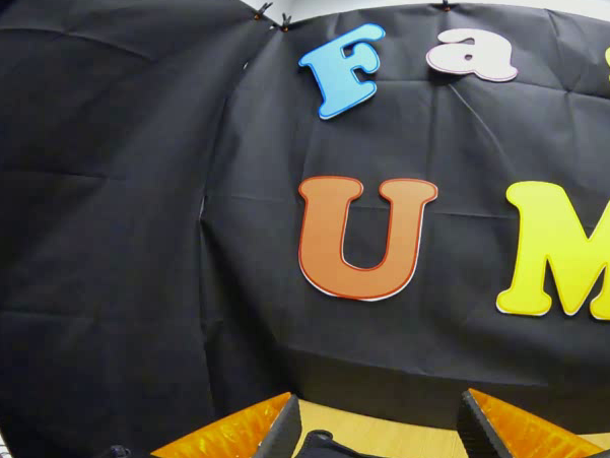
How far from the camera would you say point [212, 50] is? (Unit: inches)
33.5 inches

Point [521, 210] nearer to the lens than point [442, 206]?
yes

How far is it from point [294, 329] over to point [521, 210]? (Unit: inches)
22.4 inches

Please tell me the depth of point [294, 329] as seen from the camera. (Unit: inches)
28.4 inches

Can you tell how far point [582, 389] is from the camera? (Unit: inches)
15.3 inches

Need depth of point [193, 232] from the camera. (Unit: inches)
33.9 inches

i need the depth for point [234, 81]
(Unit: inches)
36.7 inches

